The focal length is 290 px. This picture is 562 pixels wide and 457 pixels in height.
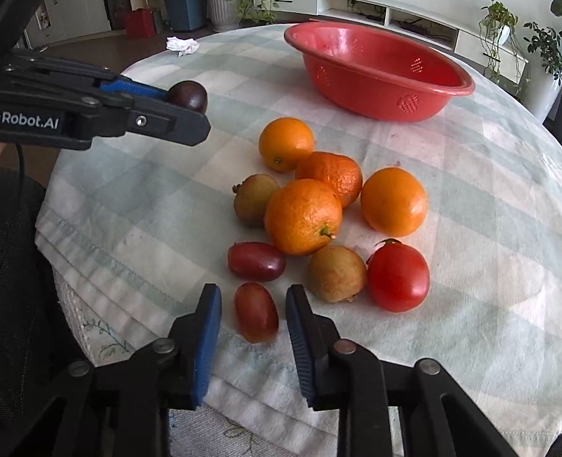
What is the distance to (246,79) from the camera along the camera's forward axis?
28.3cm

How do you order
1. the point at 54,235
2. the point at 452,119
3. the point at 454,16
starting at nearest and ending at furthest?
the point at 54,235 < the point at 452,119 < the point at 454,16

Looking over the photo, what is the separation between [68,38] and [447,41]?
179.17 inches

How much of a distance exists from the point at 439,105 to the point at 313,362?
0.759 ft

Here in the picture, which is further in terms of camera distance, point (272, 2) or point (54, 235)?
point (272, 2)

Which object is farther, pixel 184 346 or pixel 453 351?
pixel 453 351

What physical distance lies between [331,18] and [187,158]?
85.22 inches

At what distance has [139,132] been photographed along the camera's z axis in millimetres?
112

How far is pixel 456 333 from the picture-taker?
0.122 metres

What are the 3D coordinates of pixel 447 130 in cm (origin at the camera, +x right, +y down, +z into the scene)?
(17.0, -9.6, 24.2)

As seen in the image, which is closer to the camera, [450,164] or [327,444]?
[327,444]

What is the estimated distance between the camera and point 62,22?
234.7 cm

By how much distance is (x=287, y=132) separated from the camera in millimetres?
173

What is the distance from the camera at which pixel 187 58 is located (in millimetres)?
328

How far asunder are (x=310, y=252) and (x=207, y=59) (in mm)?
320

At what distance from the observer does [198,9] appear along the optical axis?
189.5cm

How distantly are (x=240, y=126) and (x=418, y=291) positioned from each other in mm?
183

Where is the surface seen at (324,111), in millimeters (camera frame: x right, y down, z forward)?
(42, -107, 247)

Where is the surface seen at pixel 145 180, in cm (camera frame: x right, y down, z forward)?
(-9.3, -3.3, 18.0)

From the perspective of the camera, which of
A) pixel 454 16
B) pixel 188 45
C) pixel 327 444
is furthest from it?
pixel 454 16

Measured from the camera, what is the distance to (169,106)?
11.7cm

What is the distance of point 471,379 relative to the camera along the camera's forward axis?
10.7cm

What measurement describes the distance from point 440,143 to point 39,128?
0.930 feet
